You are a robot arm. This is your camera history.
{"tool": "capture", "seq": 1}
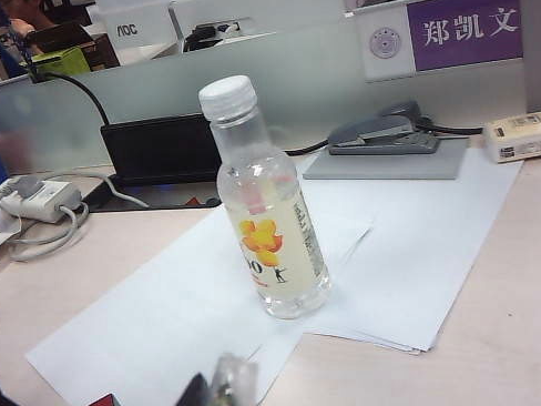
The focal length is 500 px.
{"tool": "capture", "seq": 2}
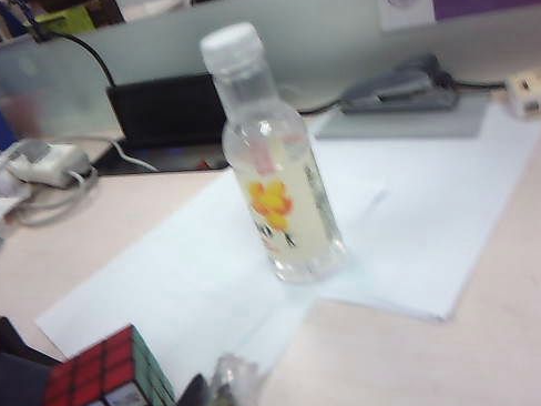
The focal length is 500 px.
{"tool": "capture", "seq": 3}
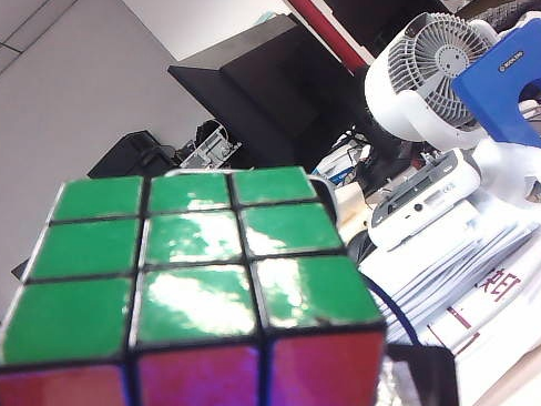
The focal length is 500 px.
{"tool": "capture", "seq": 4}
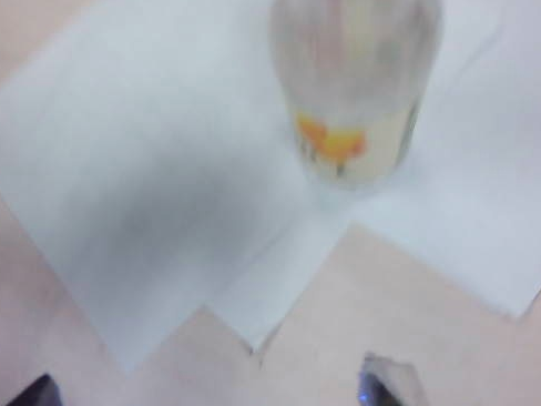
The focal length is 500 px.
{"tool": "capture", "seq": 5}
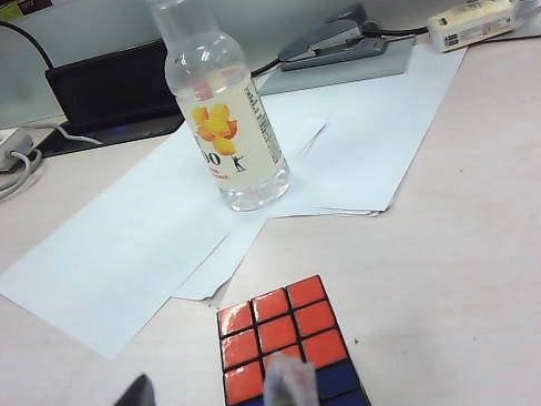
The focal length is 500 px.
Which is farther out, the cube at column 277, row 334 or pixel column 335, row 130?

pixel column 335, row 130

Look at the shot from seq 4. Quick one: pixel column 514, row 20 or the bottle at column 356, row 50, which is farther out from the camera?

pixel column 514, row 20

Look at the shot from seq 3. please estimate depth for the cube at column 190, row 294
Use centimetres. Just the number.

8.0

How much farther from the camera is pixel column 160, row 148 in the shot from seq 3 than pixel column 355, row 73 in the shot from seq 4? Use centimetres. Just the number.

318.7

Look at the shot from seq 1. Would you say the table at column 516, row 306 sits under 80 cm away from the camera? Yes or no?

yes

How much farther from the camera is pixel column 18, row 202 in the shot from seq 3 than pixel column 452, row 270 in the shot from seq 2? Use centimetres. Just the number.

320.6

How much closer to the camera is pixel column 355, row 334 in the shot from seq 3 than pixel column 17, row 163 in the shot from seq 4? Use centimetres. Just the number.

25.8

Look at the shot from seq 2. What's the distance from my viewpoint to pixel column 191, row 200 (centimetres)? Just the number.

58.3

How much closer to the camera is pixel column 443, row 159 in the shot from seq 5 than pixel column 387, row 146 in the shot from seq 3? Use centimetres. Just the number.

85.0

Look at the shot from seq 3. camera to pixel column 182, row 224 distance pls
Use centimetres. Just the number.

9.8

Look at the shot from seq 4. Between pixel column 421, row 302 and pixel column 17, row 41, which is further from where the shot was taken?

pixel column 17, row 41

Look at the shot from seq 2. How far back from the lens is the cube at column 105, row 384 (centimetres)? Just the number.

27.7

